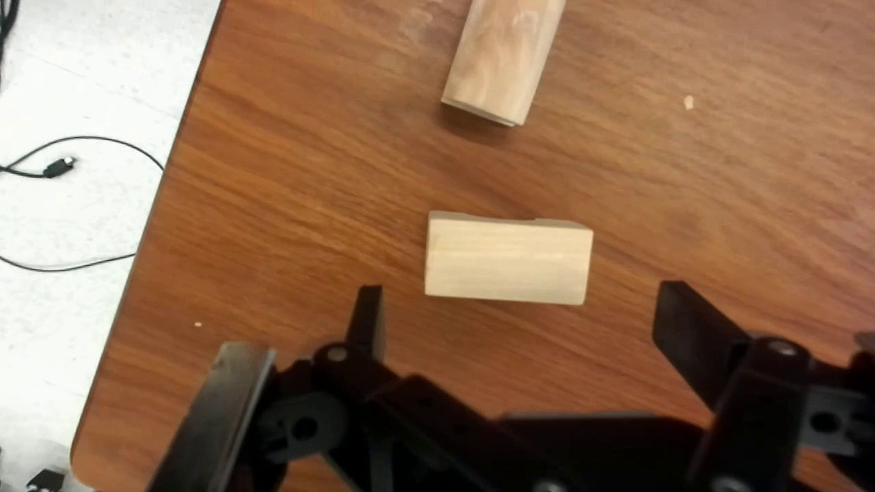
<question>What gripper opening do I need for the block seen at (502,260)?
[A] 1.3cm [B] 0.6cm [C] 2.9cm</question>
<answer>C</answer>
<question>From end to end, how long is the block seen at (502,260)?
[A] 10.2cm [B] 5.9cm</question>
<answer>B</answer>
